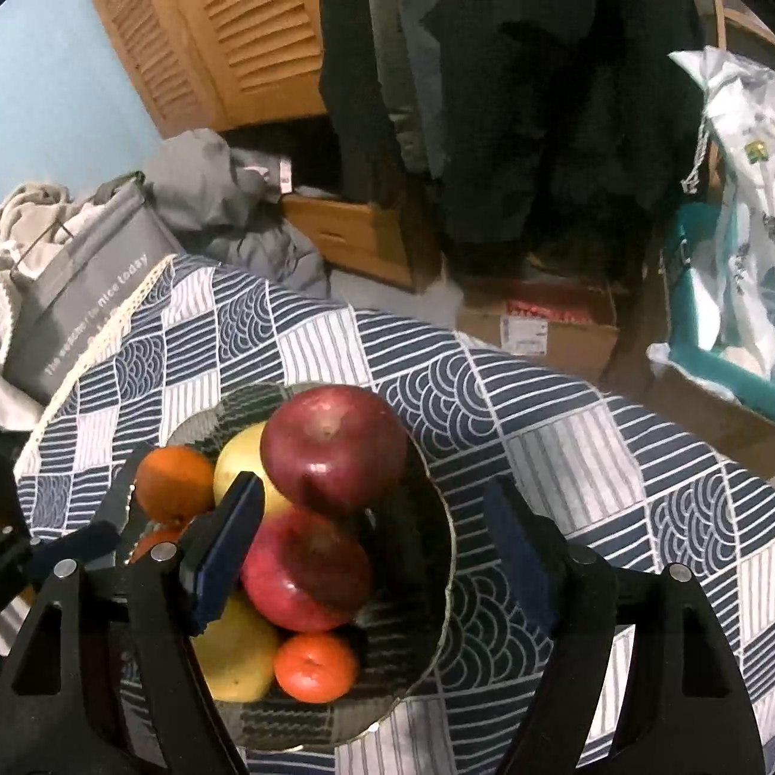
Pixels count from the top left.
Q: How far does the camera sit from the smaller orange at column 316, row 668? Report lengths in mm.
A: 147
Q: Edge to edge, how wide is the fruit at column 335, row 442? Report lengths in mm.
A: 67
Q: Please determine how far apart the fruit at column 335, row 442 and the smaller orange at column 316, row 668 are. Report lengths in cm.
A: 12.2
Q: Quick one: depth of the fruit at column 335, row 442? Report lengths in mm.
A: 161
